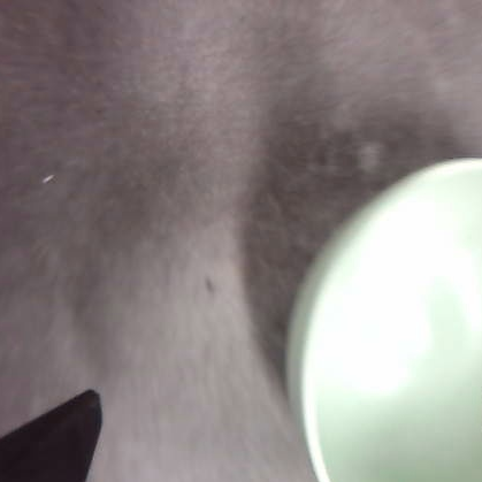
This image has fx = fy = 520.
In this wrist-cam shot, is the green bowl at 460,358 on the left or the right side of the fingers?
My answer: right.
In gripper-forward terms, how far away is the green bowl at 460,358 from the tips (centimeters)?
8.8 centimetres along the approach axis.
